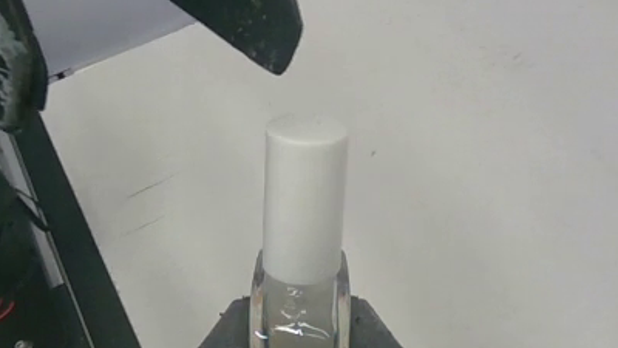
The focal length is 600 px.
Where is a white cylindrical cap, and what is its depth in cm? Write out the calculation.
Pixel: (303, 146)
Edge pixels: (302, 284), (307, 117)
Span in the image = √((307 − 302)² + (284 − 117)²) = 167 px
Physical span ≈ 3.2 cm
Depth = focal length × physical span ÷ span in the image = 600 × 3.2 ÷ 167 = 11.5 cm
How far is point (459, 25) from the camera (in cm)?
68.4
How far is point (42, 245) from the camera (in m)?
0.555
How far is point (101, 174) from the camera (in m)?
0.608
